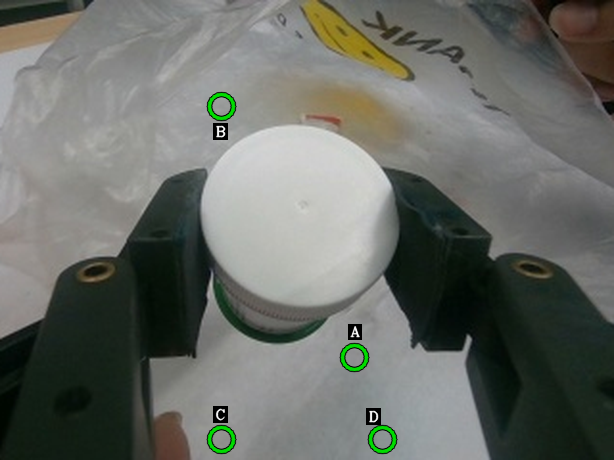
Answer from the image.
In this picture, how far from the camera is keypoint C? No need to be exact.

17 cm

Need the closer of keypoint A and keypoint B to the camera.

Keypoint A

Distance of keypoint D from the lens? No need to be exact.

19 cm

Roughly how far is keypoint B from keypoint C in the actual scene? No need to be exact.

25 cm

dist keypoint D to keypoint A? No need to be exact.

4 cm

